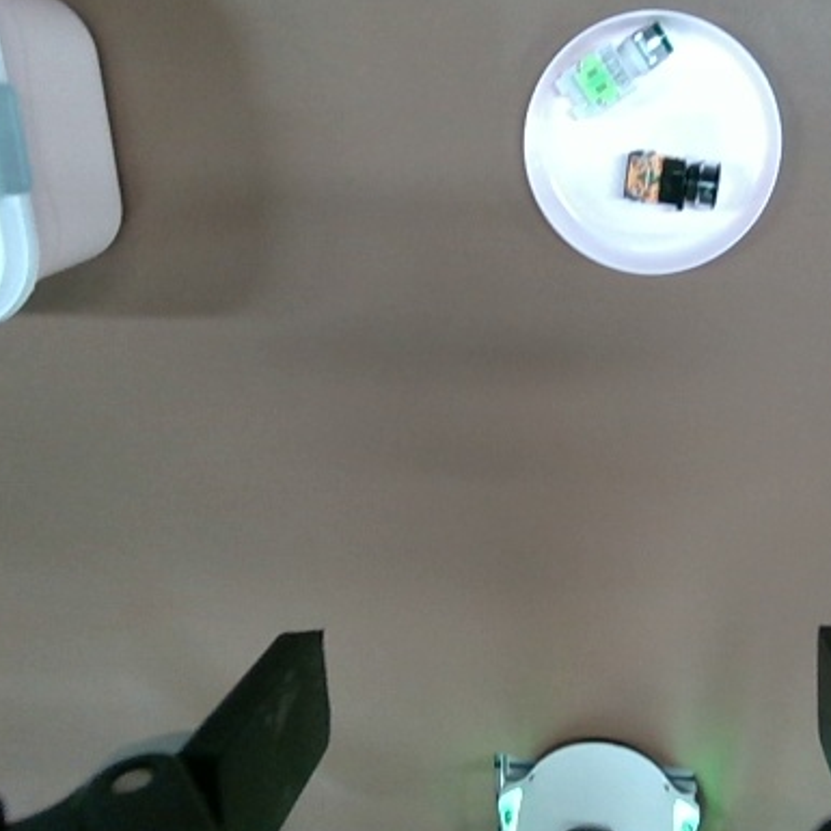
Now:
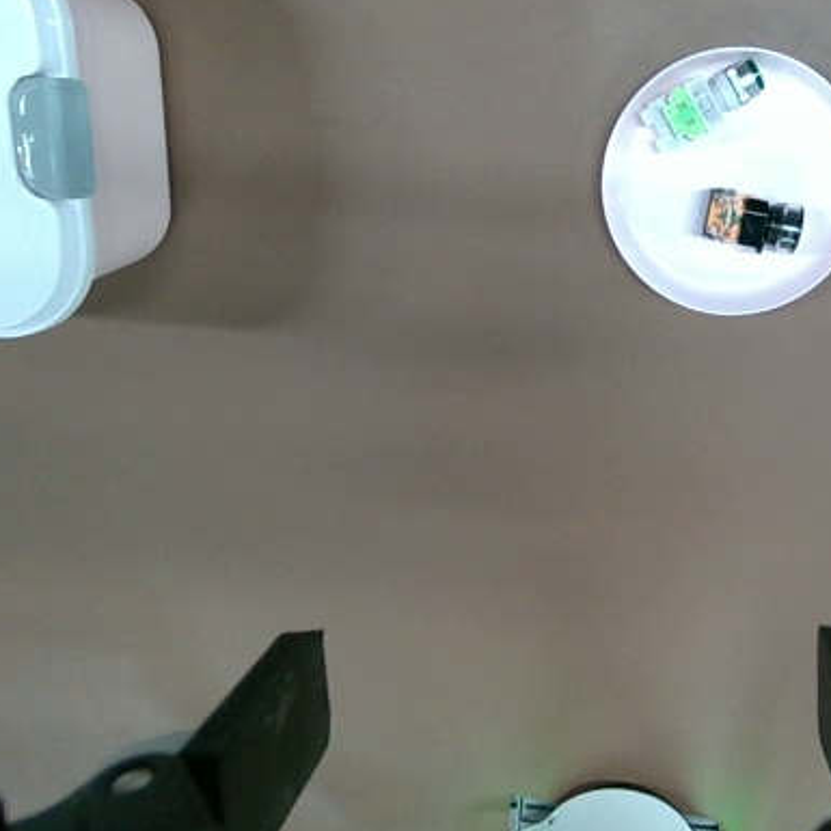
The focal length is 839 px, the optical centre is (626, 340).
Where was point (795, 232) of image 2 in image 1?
[712, 187]
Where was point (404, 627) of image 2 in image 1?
[377, 597]
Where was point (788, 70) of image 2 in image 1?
[695, 30]
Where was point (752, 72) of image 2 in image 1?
[657, 35]
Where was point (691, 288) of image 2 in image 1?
[619, 249]
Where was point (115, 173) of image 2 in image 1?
[56, 170]
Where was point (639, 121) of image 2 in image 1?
[555, 91]
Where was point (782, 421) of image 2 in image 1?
[721, 375]
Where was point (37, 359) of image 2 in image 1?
[12, 359]
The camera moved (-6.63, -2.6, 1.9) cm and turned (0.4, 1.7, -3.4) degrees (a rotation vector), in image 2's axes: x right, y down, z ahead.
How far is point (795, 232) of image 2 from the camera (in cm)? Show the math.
Same point in image 1: (712, 187)
Lens distortion: small
Corrected for the turn = (712, 187) rotated by (-0.4, -1.7, 3.4) degrees = (696, 198)
Parallax in x = 696 - 795 = -99 px
Pixels from centre = 696 - 626 = 70 px
Depth = (focal length × move right - pixels from centre × move ahead) / parallax = (839 × (-6.63) - 70 × 1.9) / (-99) = (-5562.57 - 133) / (-99) = -5695.57 / (-99) = 57.5 cm
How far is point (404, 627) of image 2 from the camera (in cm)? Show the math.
Same point in image 1: (377, 597)
Lens distortion: small
Corrected for the turn = (377, 597) rotated by (-0.4, -1.7, 3.4) degrees = (334, 590)
Parallax in x = 334 - 404 = -70 px
Pixels from centre = 334 - 626 = -292 px
Depth = (focal length × move right - pixels from centre × move ahead) / parallax = (839 × (-6.63) - (-292) × 1.9) / (-70) = (-5562.57 - (-554.8)) / (-70) = -5007.77 / (-70) = 71.5 cm
